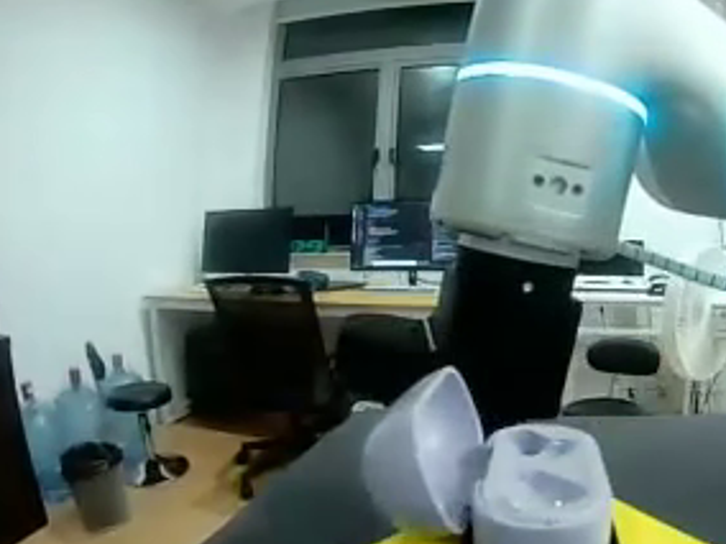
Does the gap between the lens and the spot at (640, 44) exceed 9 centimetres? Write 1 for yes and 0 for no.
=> 1
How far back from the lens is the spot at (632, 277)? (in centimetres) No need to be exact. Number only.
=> 227
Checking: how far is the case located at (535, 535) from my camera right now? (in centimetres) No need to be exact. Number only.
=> 8
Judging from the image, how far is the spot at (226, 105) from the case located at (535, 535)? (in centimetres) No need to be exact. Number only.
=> 348
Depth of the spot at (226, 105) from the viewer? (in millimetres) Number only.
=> 3255
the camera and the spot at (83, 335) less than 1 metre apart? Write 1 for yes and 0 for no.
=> 0
